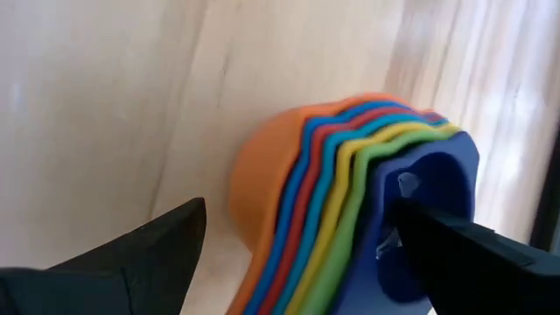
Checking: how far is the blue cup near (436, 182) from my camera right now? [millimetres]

102

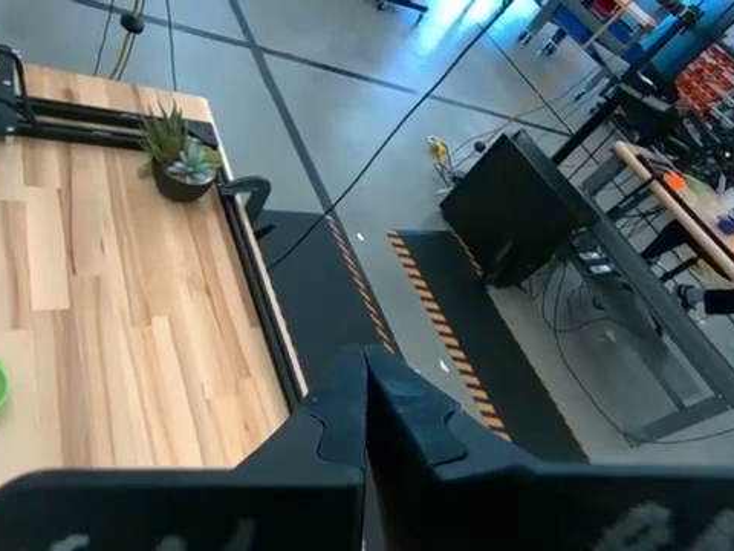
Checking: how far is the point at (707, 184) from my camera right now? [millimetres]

2694

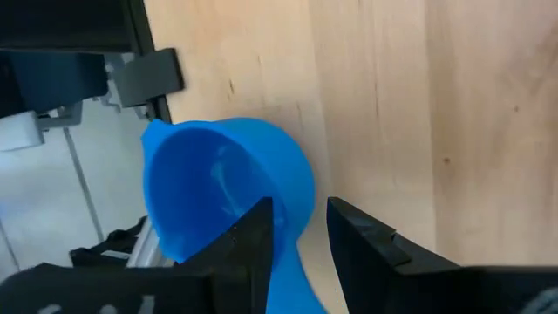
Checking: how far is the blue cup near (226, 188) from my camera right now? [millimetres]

168

